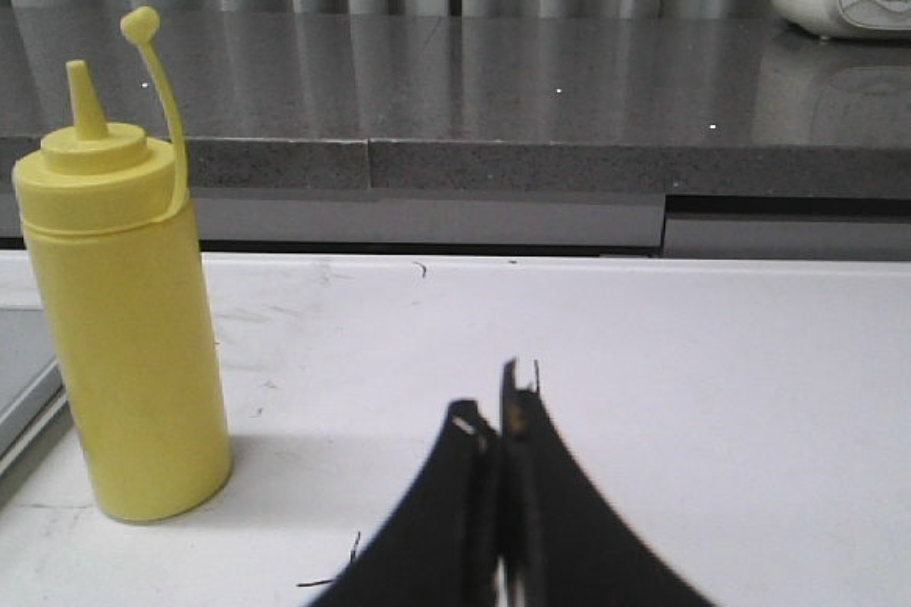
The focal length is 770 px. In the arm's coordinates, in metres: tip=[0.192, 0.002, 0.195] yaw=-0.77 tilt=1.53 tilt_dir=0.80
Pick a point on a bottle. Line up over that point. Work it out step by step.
Bottle: at (127, 318)
Going straight down, the gripper lands: below the image
Gap right in the image ≈ -0.147 m
Gap up in the image ≈ 0.176 m
Image right, in the arm's axes = (cos(yaw), sin(yaw)) = (cos(-0.77), sin(-0.77)) = (0.718, -0.696)
Image up, in the arm's axes = (-sin(yaw), cos(yaw)) = (0.696, 0.718)
Move = gap right * image right + gap up * image up = -0.147 * (0.718, -0.696) + 0.176 * (0.696, 0.718) = (0.017, 0.229) m
New position = tip + move = (0.192, 0.002) + (0.017, 0.229) = (0.209, 0.231) m
Length of the move = sqrt(0.017^2 + 0.229^2) = 0.230 m
Lined up already (within 0.02 m)? 0.230 >= 0.02, so no
